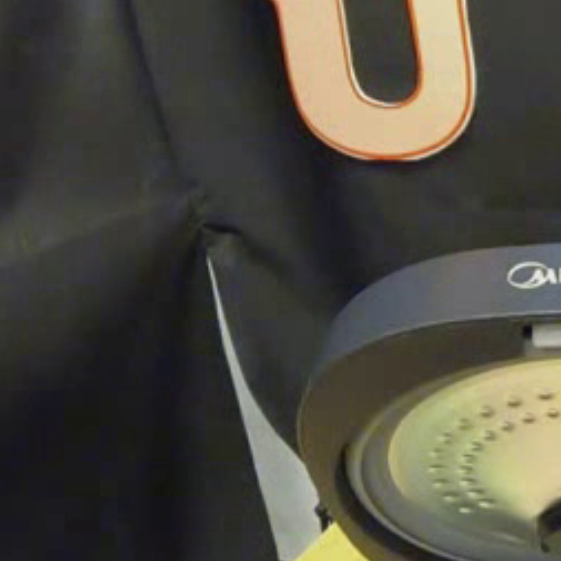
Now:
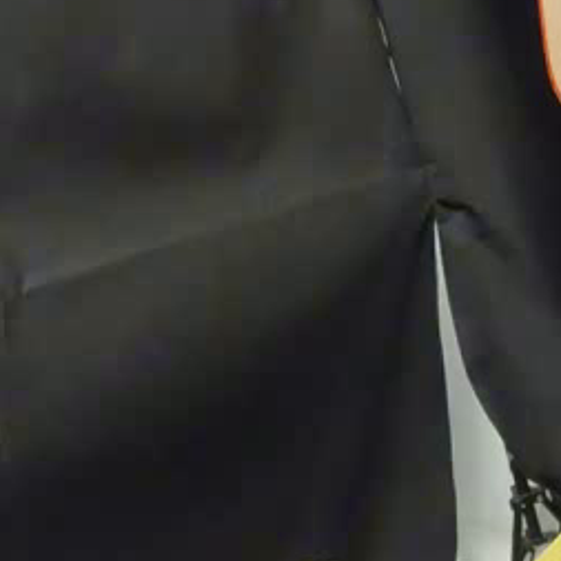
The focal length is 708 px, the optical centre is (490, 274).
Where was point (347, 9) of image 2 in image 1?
[103, 40]
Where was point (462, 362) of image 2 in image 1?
[245, 377]
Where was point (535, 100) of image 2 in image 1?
[288, 119]
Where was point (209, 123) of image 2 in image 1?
out of view
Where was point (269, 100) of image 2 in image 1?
[18, 146]
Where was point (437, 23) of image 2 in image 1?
[192, 46]
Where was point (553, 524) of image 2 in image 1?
hidden
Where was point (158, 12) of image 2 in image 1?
out of view
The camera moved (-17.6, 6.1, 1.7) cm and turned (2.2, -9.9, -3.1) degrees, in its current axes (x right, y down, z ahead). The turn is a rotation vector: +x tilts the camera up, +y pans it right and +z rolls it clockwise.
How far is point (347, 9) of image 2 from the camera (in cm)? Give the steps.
In image 1: (103, 40)
Lens distortion: too large to triangulate
Depth ≈ 96.2 cm
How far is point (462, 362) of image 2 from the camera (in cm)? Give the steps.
In image 1: (245, 377)
Lens distortion: too large to triangulate
Depth ≈ 117.8 cm
